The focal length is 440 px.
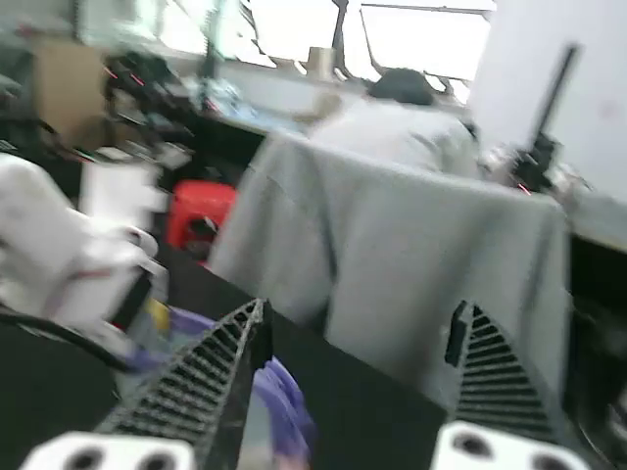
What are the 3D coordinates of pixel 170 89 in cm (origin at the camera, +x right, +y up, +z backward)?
(-61.9, 62.9, -201.0)

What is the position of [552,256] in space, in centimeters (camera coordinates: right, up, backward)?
(33.6, -3.8, -61.6)

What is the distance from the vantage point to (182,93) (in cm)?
203.7

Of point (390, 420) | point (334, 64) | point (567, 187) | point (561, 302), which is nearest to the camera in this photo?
point (390, 420)

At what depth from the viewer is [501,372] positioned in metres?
0.09

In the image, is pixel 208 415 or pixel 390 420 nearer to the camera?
pixel 208 415

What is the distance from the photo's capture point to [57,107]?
1.97 metres

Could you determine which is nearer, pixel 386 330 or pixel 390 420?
pixel 390 420

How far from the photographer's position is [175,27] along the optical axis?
2601 millimetres

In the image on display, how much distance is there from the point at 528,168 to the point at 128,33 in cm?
230.0

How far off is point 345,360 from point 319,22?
2.13 metres

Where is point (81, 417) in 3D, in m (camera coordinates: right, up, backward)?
(-0.218, -0.182, -0.429)

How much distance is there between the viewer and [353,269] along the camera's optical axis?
709 millimetres

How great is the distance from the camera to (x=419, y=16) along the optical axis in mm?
2139

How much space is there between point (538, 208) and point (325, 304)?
0.36m

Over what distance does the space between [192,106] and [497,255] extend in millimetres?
1762

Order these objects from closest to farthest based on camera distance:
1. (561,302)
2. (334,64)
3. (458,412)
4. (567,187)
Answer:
1. (458,412)
2. (561,302)
3. (567,187)
4. (334,64)

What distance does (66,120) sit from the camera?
201.7 cm

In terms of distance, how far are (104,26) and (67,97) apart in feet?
2.20

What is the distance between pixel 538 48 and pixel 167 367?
2179 mm

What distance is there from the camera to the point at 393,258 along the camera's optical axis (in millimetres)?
672

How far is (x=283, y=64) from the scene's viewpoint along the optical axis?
7.923 ft

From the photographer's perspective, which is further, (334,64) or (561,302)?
(334,64)
